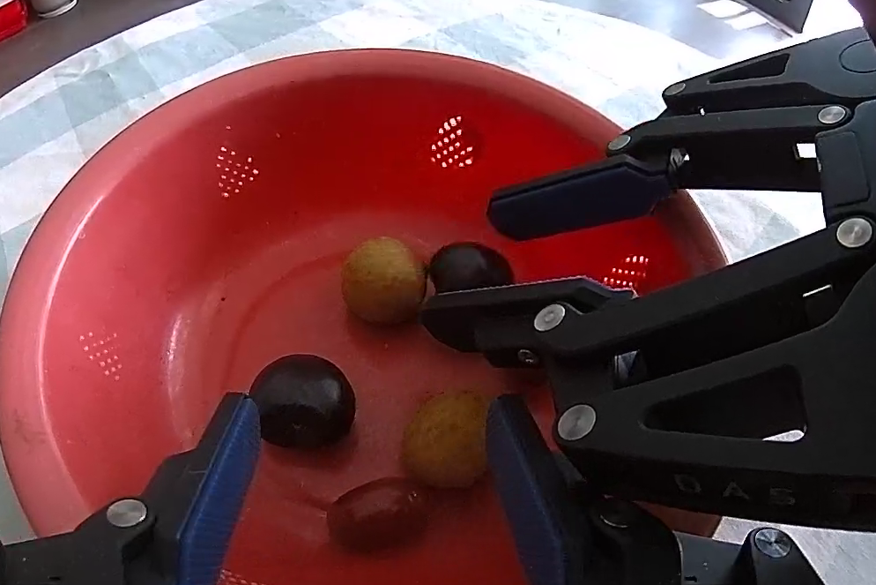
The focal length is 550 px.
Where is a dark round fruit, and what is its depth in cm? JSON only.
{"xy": [301, 394], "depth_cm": 14.3}
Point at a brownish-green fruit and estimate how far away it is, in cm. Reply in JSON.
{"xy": [385, 279], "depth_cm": 16.8}
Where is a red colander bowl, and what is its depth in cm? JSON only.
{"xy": [184, 263], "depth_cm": 17.6}
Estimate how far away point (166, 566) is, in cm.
6.7
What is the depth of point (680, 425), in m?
0.071
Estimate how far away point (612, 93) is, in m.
0.268
